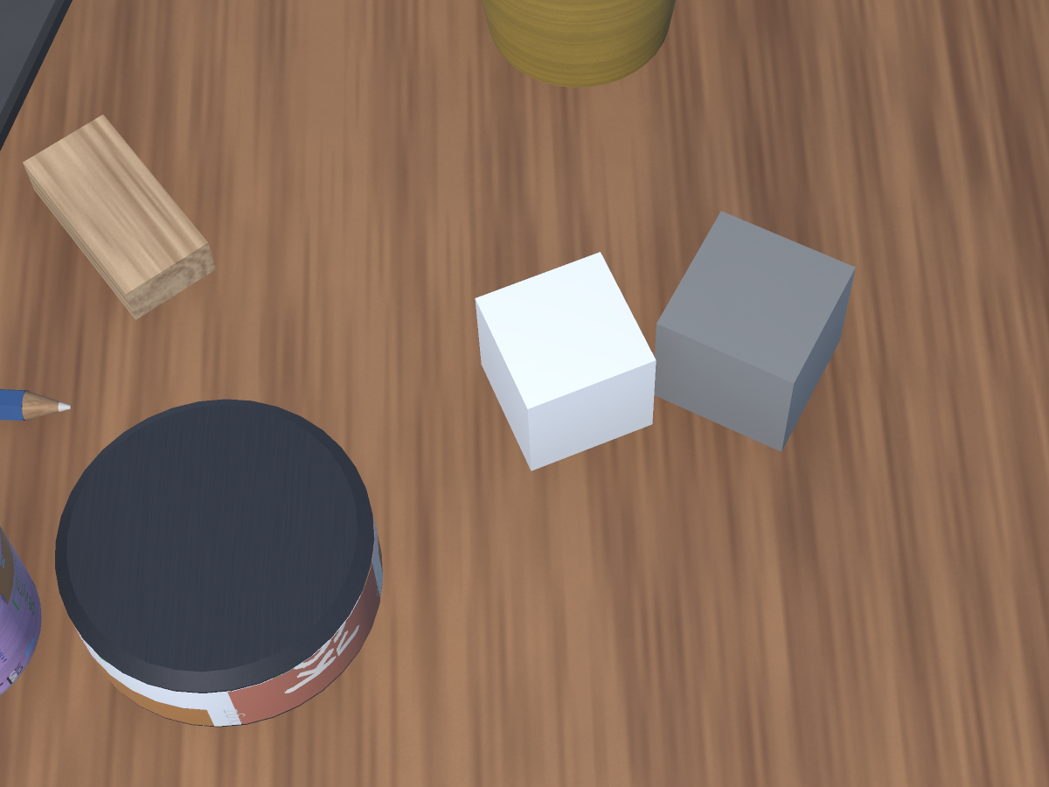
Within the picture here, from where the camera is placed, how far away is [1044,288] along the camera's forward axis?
62.1 cm

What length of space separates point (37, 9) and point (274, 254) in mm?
120

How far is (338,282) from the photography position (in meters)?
0.628

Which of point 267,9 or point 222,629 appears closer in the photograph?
point 222,629

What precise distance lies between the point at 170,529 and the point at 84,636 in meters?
0.036

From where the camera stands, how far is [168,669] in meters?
0.534

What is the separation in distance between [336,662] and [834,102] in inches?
9.45

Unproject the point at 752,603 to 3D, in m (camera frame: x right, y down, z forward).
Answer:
(0.063, 0.058, 0.576)

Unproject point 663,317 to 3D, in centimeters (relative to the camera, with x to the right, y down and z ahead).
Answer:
(3.8, -2.1, 57.2)

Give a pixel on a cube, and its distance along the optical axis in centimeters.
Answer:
(566,360), 57.0 centimeters

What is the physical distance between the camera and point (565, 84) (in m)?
0.659

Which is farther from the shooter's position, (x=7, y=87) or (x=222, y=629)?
(x=7, y=87)

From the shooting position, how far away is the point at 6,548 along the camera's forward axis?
0.543 meters

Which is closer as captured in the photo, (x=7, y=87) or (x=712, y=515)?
(x=712, y=515)

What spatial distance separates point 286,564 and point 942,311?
211 mm

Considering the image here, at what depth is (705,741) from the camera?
557mm

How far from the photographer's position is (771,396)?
57.3 centimetres

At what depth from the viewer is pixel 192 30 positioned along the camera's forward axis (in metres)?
0.675
